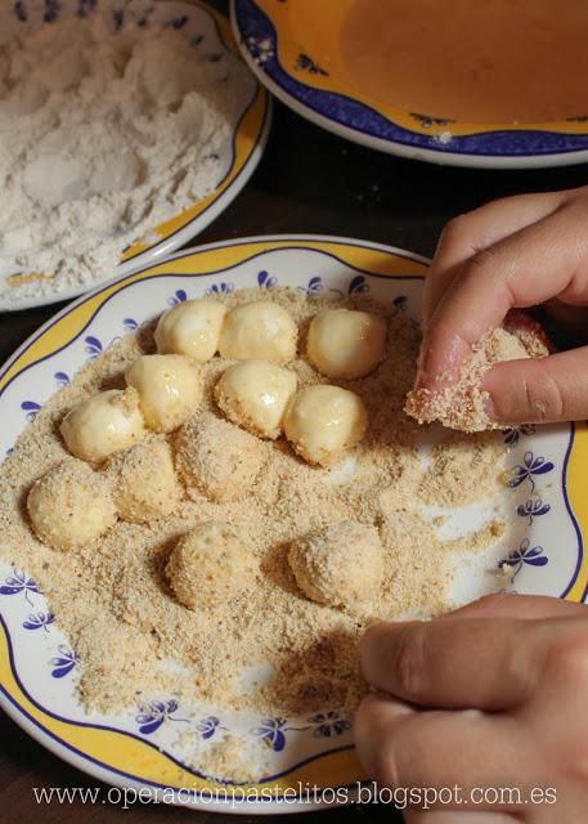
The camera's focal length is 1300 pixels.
**Who's closer to the camera, the spot at x=121, y=298 or the breaded ball at pixel x=339, y=564? Tell me briefly.**
The breaded ball at pixel x=339, y=564, I think.

**the depth at the spot at x=215, y=487 (mm)? Tell me briefly.**
Close to 418 mm.

**Where along the depth axis is the spot at x=238, y=657, counting from the camera (mm)? Tell me briefly.**
Looks like 391 mm.

**Judge whether the mozzarella ball at pixel x=209, y=565 lies more than 200 mm away from the camera.**
Yes.

**Where along the depth axis is the spot at x=131, y=519, counting from the camera (mm)? Tell me briefly.**
Roughly 421 mm.

**Measure the straight-line distance from the breaded ball at pixel x=339, y=564 to the mozzarella ball at pixel x=209, y=565. I need it in mm. Tell me briefly.**
Around 40 mm.

